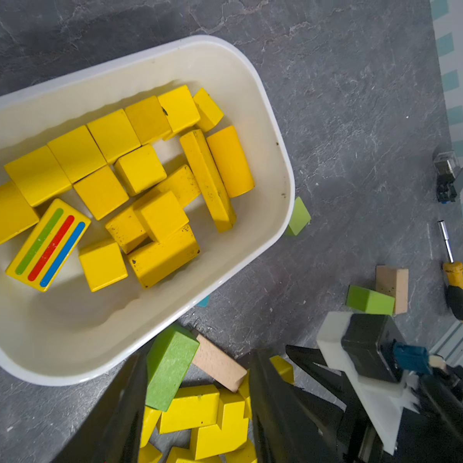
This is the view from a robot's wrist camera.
Q: Tell me the sideways offset of the striped block at (49, 245) relative to the end effector. Answer in m. Format: JSON Count left as positive.
A: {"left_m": 0.102}
Q: Is the tub at (79, 361) located at the right of the gripper, in this picture? Format: JSON
A: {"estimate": false}
Q: Which direction, left or right, aligns the end effector with the yellow building blocks at (139, 173)? Format: JSON
A: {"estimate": "left"}
Q: How far in the gripper's pointing direction does the striped block at (49, 245) lie beyond the fingertips? Answer in m. Format: JSON
A: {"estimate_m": 0.093}
